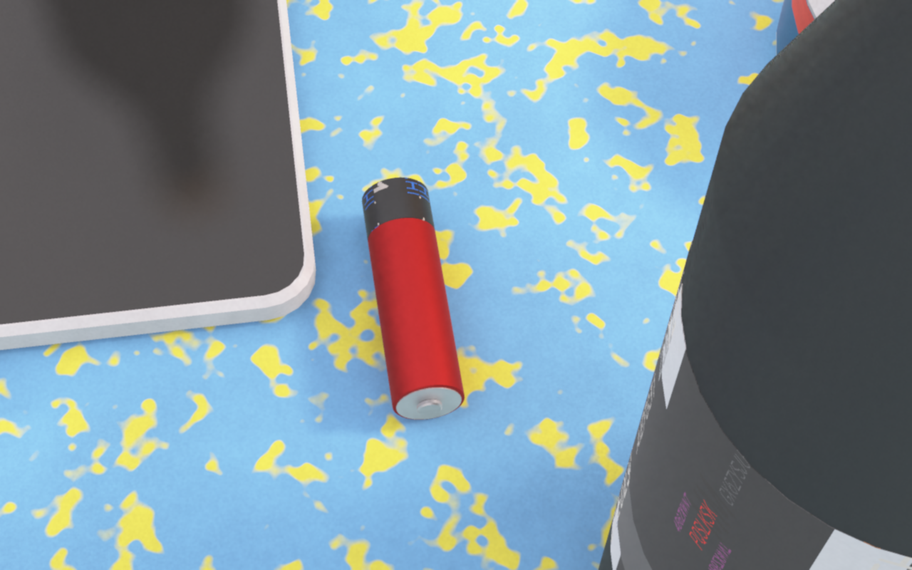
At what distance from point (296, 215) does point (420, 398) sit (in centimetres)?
5.1

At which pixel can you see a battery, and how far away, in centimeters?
[412, 300], 29.2 centimeters

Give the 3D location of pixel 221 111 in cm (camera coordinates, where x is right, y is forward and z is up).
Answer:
(-5.1, 32.3, 3.8)

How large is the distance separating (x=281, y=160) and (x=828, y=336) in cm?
19.3

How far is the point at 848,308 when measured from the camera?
13.7 cm

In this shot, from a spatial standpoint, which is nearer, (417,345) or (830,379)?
(830,379)

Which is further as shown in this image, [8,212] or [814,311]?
[8,212]

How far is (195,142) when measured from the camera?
0.318 m

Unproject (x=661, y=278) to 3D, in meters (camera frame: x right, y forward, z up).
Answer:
(0.044, 0.312, 0.001)

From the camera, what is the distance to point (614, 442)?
0.958ft

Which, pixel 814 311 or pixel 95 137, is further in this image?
pixel 95 137

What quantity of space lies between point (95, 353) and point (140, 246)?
0.024 metres

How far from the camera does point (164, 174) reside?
0.314 metres

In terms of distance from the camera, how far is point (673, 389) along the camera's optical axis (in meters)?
0.180

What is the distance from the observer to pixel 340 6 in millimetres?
350

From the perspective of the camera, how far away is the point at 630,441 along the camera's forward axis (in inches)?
11.50

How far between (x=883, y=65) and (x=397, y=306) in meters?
0.171

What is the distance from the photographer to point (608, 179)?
32.5 cm
